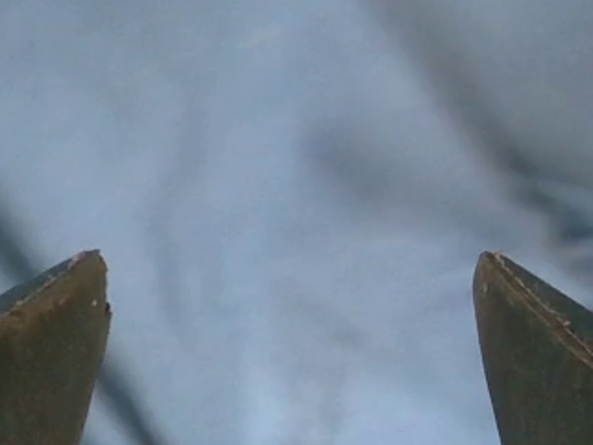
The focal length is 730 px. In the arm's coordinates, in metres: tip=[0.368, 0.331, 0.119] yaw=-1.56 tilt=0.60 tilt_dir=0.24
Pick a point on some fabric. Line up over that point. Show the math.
Fabric: pixel (294, 28)
Where the gripper would land: (347, 155)
Offset right in the picture ≈ -0.018 m
Offset up in the picture ≈ 0.041 m
Picture right, in the arm's axes = (cos(yaw), sin(yaw)) = (cos(-1.56), sin(-1.56)) = (0.011, -1.000)
Picture up, in the arm's axes = (-sin(yaw), cos(yaw)) = (1.000, 0.011)
Move = offset right × picture right + offset up × picture up = -0.018 × (0.011, -1.000) + 0.041 × (1.000, 0.011) = (0.041, 0.018) m
Goal = tip + move = (0.368, 0.331) + (0.041, 0.018) = (0.409, 0.349) m
Length of the move = √(0.041² + 0.018²) = 0.045 m
Lined up to begin with (within 0.02 m)? 0.045 ≥ 0.02, so no
